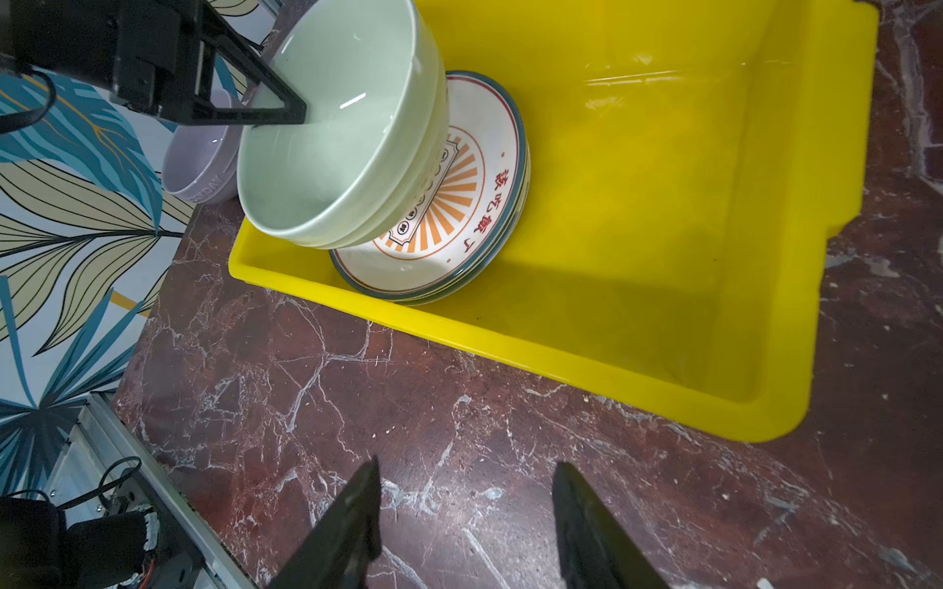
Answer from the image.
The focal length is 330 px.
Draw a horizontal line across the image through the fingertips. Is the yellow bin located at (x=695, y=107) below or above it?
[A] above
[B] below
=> A
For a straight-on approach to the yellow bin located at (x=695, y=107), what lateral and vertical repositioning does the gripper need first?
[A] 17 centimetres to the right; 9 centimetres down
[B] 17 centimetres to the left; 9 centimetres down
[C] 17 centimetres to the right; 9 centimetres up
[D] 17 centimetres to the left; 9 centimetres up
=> C
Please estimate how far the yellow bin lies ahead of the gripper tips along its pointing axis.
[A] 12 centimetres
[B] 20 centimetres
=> B
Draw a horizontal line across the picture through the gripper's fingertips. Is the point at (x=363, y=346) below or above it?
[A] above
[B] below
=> A
